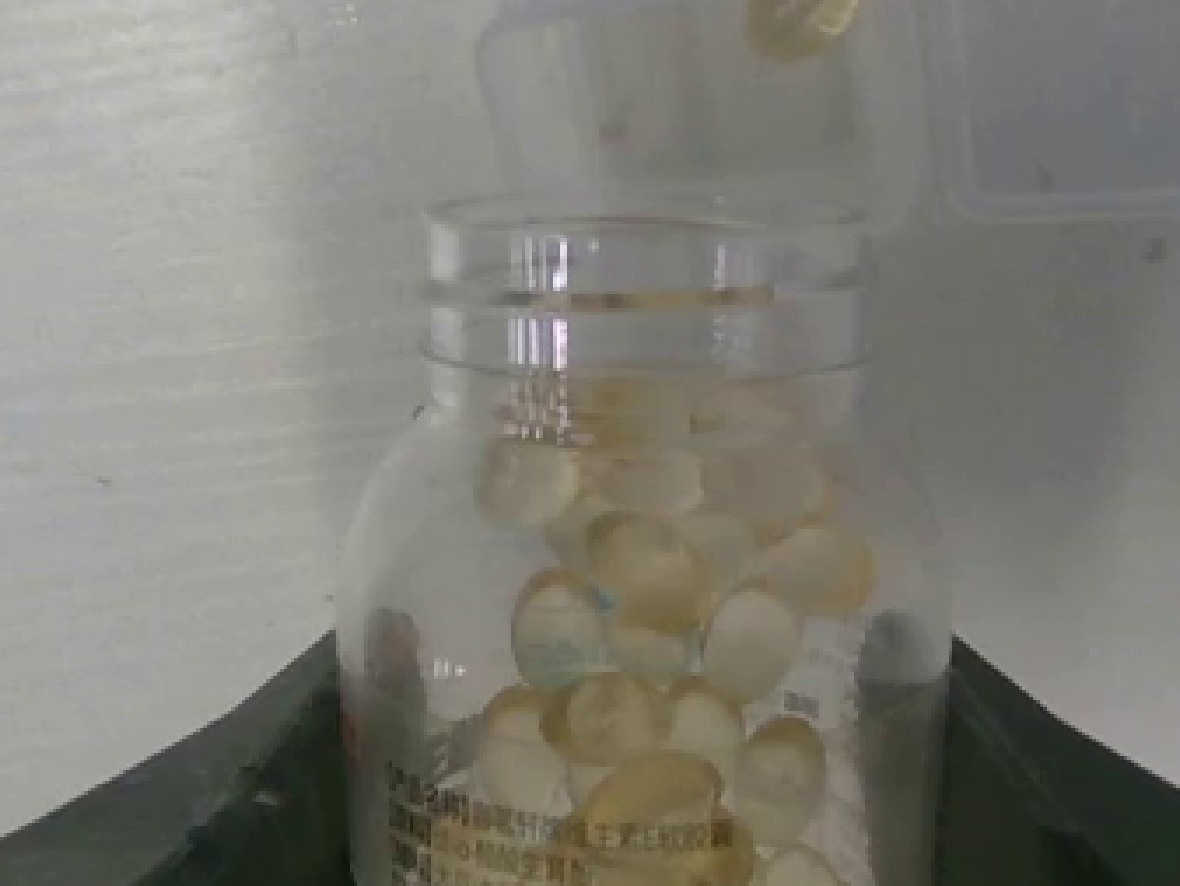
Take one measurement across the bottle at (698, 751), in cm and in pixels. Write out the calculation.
Physical size ≈ 4.8 cm
Edge pixels: (351, 751), (936, 751)
Size in the image = 936 - 351 = 585 px
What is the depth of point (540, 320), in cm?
10.2
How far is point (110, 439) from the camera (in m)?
0.172
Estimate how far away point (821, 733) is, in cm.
10.2
